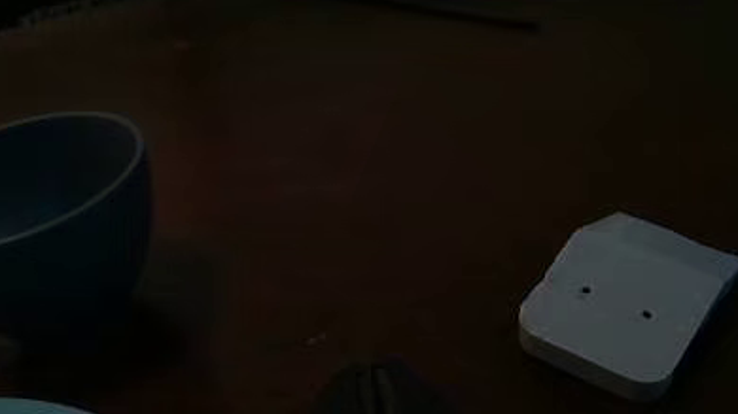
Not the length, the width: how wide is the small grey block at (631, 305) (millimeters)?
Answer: about 49 millimeters
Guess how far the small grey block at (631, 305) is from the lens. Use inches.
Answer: about 9.2 inches
